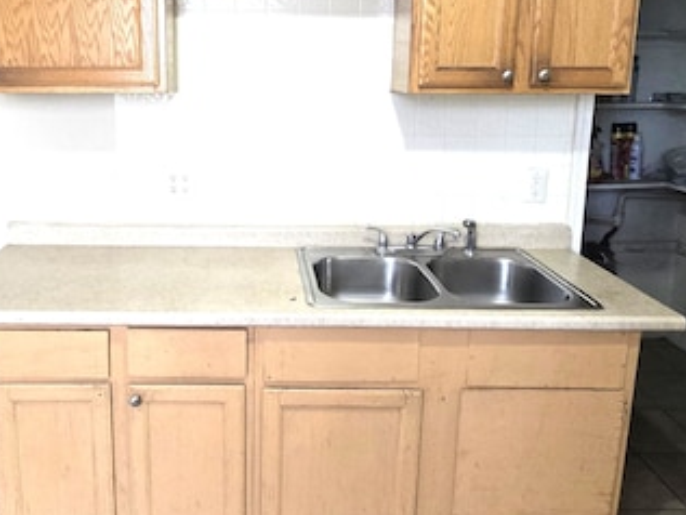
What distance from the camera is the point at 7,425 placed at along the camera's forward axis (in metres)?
1.68

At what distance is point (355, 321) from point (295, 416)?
0.33m

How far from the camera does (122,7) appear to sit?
1.70 meters

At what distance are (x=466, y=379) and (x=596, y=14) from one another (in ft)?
3.78

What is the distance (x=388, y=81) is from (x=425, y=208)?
493 millimetres

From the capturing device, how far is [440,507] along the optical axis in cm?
192

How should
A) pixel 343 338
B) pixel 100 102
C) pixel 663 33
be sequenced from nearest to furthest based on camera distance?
pixel 343 338
pixel 100 102
pixel 663 33

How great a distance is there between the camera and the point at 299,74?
215 centimetres

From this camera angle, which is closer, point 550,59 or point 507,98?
point 550,59

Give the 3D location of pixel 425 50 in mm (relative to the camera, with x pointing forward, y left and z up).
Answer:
(1874, -242, 638)

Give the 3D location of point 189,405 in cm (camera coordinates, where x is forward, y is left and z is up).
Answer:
(174, 44, -41)

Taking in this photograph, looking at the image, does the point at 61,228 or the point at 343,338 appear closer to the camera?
the point at 343,338

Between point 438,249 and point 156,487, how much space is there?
3.98ft

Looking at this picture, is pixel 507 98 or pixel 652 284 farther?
pixel 652 284

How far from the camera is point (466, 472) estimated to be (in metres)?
1.90

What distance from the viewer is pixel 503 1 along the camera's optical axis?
1.86 m

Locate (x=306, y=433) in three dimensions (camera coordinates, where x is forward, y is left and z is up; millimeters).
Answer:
(1807, 119, -484)

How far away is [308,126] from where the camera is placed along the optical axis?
2214mm

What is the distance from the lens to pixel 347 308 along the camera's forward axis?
173 centimetres

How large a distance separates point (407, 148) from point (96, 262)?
1.18 meters

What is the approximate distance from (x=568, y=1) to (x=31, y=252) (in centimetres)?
195

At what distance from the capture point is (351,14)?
211 cm

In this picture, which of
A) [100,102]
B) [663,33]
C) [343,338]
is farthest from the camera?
[663,33]
